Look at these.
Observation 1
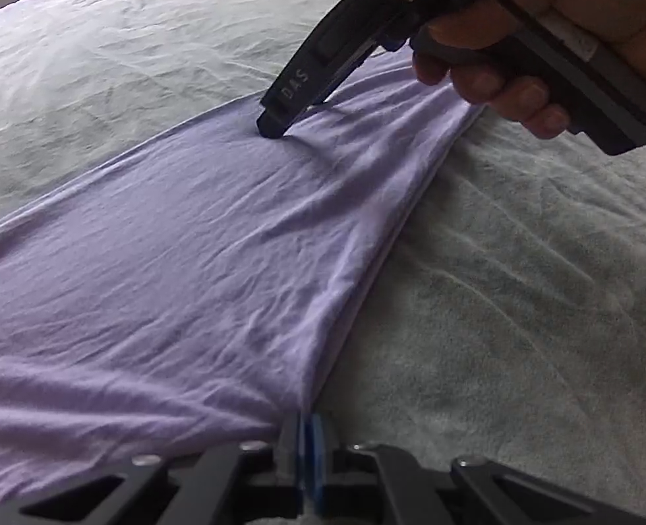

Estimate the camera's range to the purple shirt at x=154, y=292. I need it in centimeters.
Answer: Around 19.7 cm.
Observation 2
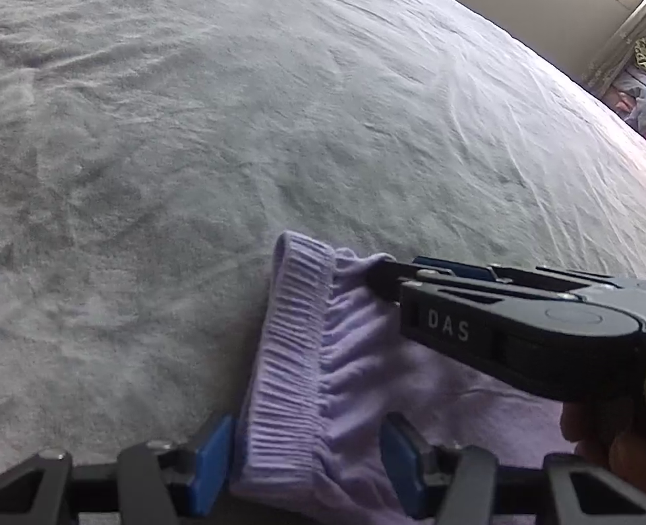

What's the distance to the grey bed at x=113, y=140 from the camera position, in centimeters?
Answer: Around 23.3 cm.
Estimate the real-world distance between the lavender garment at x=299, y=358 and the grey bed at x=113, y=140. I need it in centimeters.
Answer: Around 15.1 cm.
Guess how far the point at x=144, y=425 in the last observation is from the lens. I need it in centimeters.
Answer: Around 14.8 cm.
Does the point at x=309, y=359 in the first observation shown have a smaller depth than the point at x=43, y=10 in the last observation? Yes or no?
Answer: Yes.
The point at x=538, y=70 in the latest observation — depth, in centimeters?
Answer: Around 106.0 cm.
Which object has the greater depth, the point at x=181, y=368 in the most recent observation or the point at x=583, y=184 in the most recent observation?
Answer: The point at x=583, y=184 in the most recent observation.
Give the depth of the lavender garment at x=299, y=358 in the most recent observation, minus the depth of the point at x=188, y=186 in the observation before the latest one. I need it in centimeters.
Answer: -8.0 cm.
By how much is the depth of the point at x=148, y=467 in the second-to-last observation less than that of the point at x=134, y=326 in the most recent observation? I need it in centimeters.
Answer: 8.8 cm.
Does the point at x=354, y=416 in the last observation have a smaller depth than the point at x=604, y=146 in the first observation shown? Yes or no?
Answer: Yes.
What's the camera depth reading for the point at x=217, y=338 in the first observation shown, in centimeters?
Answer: Around 18.0 cm.
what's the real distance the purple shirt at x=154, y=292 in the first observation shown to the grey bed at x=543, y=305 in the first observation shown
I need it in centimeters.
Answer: Around 16.6 cm.
